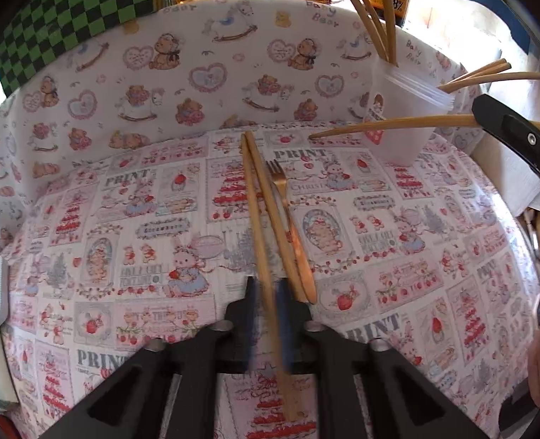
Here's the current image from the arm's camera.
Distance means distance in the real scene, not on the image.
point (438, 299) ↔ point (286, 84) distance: 241 millimeters
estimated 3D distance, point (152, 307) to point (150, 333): 17 millimeters
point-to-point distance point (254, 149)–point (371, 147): 129 millimeters
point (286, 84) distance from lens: 194 millimeters
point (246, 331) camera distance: 75 millimeters
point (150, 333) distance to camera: 105 millimeters
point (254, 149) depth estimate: 192 millimeters
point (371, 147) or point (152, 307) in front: point (152, 307)
